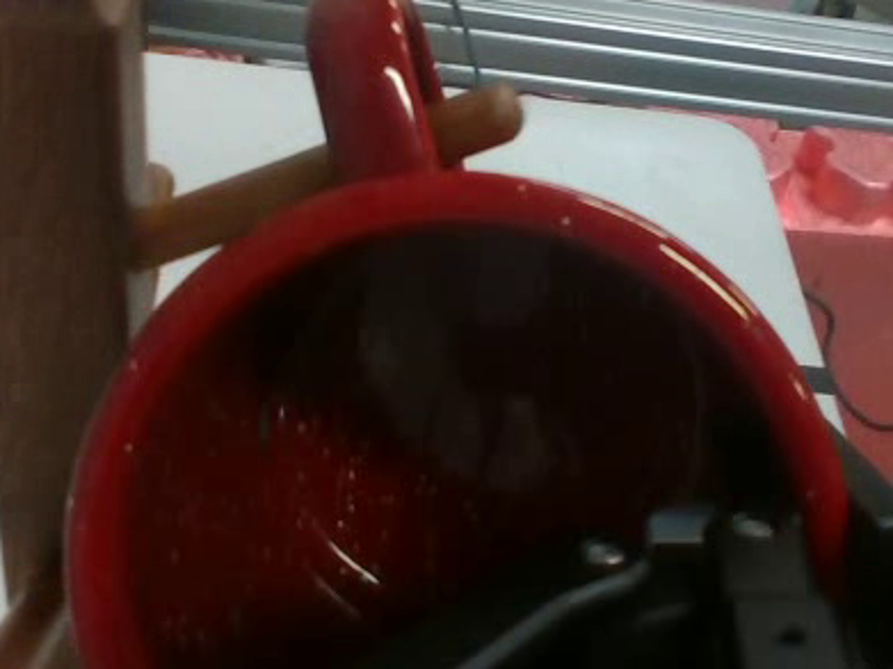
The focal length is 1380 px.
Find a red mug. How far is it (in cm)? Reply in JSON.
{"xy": [441, 373], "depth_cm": 19.8}
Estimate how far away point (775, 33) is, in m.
1.00
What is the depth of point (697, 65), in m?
0.99
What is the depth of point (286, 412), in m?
0.19
